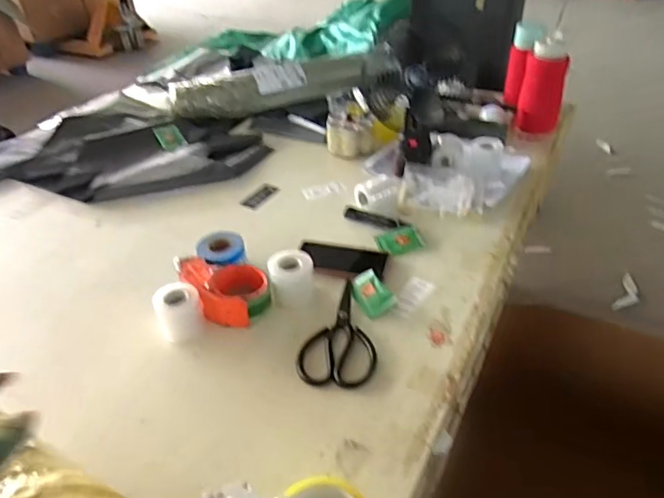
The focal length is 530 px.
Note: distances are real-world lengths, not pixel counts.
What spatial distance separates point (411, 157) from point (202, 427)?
71.2cm

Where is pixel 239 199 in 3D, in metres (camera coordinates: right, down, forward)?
(-0.191, -0.103, 1.107)

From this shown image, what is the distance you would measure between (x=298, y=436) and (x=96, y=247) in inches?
22.03

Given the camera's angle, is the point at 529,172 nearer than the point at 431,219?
No

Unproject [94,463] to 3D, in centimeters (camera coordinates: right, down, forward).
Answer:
(-27.8, 25.1, 62.1)

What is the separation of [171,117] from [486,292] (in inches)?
36.00

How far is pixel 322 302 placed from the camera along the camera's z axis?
2.707ft

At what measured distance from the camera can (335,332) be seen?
0.79 m

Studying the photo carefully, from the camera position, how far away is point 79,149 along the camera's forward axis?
3.876 feet

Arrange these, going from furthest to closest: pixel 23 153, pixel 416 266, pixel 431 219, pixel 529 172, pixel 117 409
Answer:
1. pixel 23 153
2. pixel 529 172
3. pixel 431 219
4. pixel 416 266
5. pixel 117 409

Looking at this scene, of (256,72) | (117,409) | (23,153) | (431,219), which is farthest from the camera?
(256,72)

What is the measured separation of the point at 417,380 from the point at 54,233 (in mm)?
746

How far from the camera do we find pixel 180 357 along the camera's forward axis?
780 mm

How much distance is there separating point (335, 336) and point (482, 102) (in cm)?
88.6

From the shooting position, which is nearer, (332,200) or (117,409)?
(117,409)

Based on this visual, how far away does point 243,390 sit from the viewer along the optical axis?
726mm

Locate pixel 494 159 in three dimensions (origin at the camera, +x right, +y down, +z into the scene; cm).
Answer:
(34.6, -19.1, 111.3)

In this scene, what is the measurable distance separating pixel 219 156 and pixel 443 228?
54.2 centimetres

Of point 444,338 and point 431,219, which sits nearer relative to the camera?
point 444,338

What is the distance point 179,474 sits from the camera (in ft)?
2.02

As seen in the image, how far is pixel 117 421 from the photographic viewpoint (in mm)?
680

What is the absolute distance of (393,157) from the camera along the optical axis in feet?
3.76

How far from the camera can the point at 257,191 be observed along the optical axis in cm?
113.8
